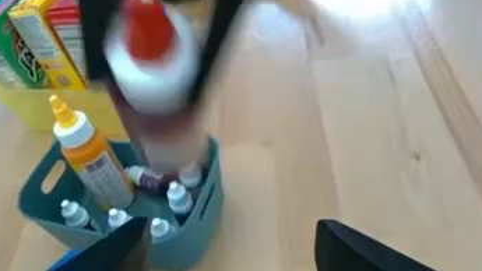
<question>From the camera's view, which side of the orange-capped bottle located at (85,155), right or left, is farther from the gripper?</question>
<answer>Left.</answer>
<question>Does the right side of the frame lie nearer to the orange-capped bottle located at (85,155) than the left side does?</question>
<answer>No.</answer>
